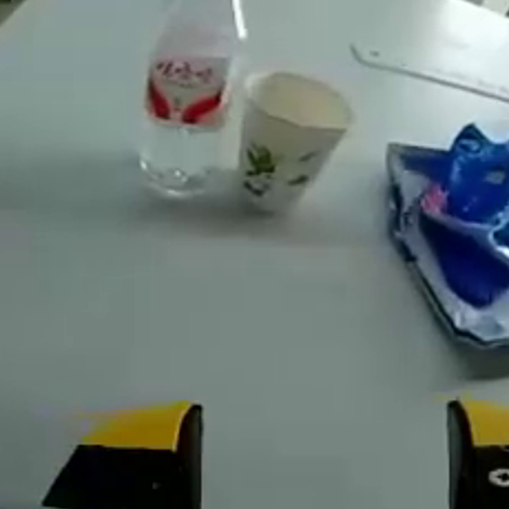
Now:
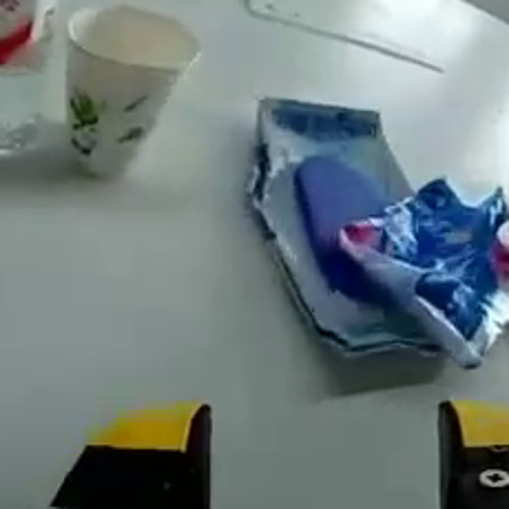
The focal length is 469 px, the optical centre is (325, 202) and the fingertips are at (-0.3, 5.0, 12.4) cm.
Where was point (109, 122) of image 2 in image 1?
[283, 170]
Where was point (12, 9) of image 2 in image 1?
[207, 80]
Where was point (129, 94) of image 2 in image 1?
[303, 148]
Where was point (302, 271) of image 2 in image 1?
[438, 285]
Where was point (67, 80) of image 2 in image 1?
[243, 135]
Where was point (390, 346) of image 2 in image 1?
out of view
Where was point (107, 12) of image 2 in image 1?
[273, 79]
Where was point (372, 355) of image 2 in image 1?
[497, 348]
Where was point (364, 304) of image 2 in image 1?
[482, 305]
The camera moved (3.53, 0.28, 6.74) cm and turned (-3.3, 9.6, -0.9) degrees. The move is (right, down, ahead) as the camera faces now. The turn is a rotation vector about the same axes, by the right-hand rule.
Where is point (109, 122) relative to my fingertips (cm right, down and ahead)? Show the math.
In image 1: (283, 170)
Lens distortion: too large to triangulate
Depth by eye: about 21.9 cm
Right of the camera: about -11.0 cm
Down from the camera: about -4.1 cm
Offset = (right, down, depth) - fingertips = (-11.0, -4.1, 21.9) - (-0.3, 5.0, 12.4) = (-10.7, -9.1, 9.5) cm
Between the fingers? no
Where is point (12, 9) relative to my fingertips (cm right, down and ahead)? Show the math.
In image 1: (207, 80)
Lens distortion: too large to triangulate
Depth by eye: about 16.2 cm
Right of the camera: about -14.0 cm
Down from the camera: about -8.6 cm
Offset = (right, down, depth) - fingertips = (-14.0, -8.6, 16.2) - (-0.3, 5.0, 12.4) = (-13.7, -13.6, 3.8) cm
Between the fingers? no
